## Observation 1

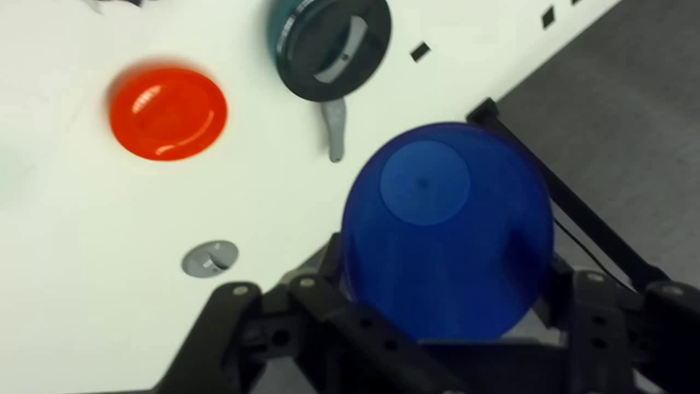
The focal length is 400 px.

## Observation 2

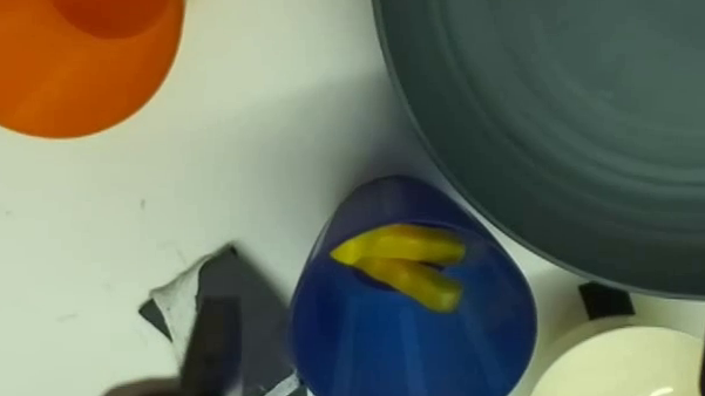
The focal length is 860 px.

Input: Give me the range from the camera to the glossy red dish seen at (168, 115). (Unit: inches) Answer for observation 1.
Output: 13.7 in.
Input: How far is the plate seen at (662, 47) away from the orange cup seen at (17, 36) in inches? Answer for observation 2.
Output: 8.9 in.
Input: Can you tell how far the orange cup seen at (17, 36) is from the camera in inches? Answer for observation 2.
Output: 11.2 in.
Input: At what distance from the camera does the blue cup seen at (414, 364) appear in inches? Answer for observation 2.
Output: 12.1 in.
